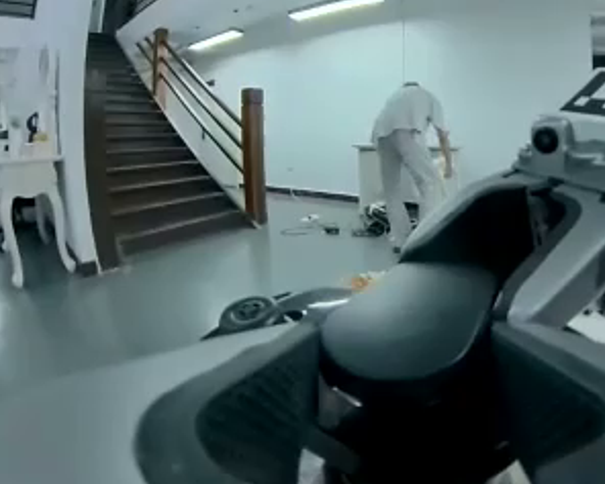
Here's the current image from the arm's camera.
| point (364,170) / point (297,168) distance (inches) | 59 |
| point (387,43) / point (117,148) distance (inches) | 120 |
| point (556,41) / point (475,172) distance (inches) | 63 |
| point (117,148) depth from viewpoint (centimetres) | 294 |
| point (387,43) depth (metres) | 2.90 |
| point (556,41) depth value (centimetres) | 178 |
